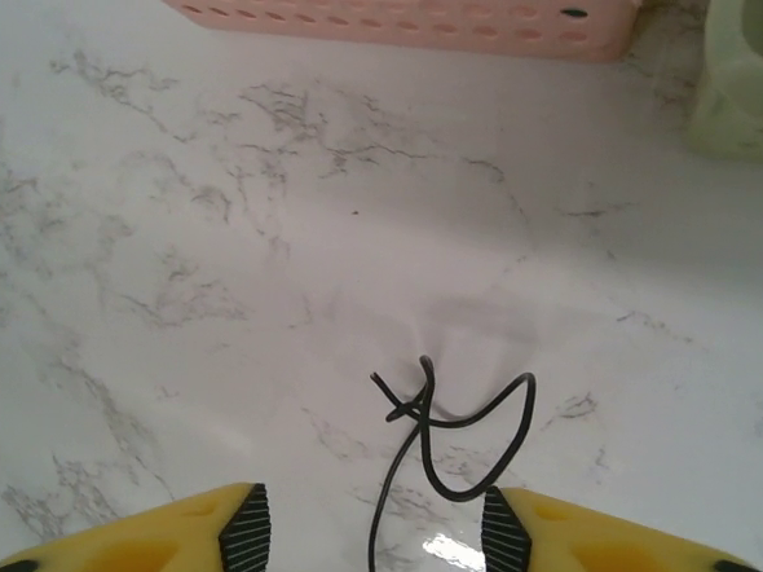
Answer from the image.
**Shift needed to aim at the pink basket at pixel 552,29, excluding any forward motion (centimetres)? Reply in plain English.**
Shift 5.5 centimetres to the right and 8.4 centimetres up.

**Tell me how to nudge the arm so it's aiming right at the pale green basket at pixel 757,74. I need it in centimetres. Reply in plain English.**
About 7.2 centimetres to the right and 7.2 centimetres up.

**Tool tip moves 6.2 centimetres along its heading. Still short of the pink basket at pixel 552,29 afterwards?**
yes

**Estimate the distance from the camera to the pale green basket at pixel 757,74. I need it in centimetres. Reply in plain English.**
9.6 centimetres or so.

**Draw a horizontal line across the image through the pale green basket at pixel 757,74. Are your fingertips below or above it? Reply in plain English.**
The fingertips appear below the pale green basket at pixel 757,74 in the image.

